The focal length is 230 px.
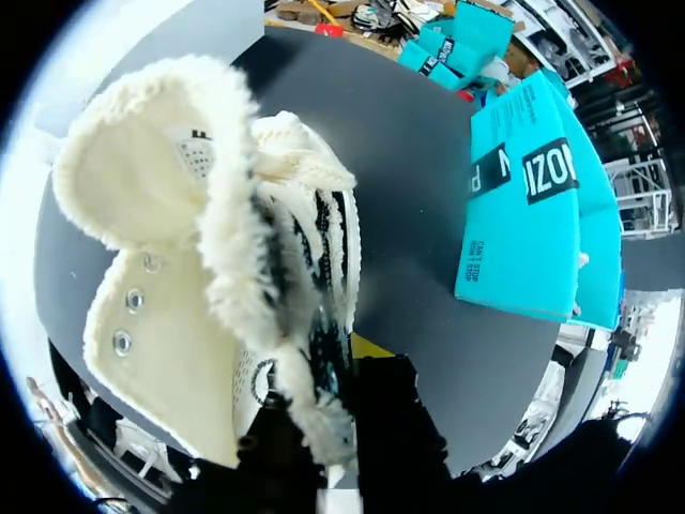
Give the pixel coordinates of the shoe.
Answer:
(182, 290)

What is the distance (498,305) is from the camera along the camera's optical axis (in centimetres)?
17.5

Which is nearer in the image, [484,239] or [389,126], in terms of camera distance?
[484,239]

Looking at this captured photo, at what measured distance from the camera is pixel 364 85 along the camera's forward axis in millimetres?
236

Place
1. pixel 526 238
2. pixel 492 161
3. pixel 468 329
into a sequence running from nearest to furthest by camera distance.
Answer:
pixel 526 238
pixel 492 161
pixel 468 329

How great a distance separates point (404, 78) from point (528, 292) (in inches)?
12.56

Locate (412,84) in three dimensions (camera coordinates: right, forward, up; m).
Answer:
(0.101, 0.251, 0.253)

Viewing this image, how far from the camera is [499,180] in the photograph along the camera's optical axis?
201 millimetres

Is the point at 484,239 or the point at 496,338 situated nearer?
the point at 484,239

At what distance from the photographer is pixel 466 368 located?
0.833 feet

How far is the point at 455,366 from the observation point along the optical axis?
0.250 m

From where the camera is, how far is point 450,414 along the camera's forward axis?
0.819 ft

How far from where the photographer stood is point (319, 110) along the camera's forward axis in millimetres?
223

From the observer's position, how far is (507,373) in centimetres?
27.5

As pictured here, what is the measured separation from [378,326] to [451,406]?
19.2 centimetres

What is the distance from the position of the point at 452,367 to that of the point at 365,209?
23.3cm

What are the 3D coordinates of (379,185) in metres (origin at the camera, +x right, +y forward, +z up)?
(0.038, 0.235, 0.075)

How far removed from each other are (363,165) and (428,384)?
27.9cm
